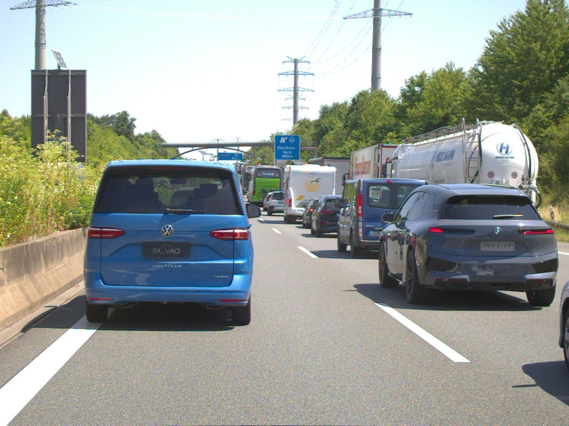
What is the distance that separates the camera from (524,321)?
48.8 feet

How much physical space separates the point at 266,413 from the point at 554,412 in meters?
2.07

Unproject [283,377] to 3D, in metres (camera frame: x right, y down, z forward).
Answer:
(-0.01, 1.35, 10.03)

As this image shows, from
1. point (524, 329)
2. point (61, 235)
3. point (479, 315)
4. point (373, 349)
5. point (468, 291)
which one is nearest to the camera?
point (373, 349)

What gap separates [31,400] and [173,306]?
426 centimetres

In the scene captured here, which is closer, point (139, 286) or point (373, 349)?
point (373, 349)

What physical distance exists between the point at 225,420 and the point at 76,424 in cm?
98

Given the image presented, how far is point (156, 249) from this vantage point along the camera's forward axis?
13126 mm

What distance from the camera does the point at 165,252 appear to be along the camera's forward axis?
43.1 feet

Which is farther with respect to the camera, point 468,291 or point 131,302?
point 468,291

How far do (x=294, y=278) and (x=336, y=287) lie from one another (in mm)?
1687

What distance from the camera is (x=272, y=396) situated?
913cm

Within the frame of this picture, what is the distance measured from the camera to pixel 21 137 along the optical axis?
18070 mm

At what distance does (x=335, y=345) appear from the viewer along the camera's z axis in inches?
484

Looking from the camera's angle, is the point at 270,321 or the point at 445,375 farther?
the point at 270,321

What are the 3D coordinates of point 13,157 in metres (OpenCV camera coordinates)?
(-3.82, -0.78, 17.11)

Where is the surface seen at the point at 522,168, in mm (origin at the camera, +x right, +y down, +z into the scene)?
(6948, -1294, 35776)

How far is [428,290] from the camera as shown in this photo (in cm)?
1658

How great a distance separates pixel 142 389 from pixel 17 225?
254 inches

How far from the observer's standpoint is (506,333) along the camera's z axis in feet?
44.7

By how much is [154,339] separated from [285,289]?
22.5ft

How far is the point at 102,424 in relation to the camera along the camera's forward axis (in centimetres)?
796

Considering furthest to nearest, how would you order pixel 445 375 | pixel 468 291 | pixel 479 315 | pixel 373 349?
pixel 468 291 > pixel 479 315 > pixel 373 349 > pixel 445 375
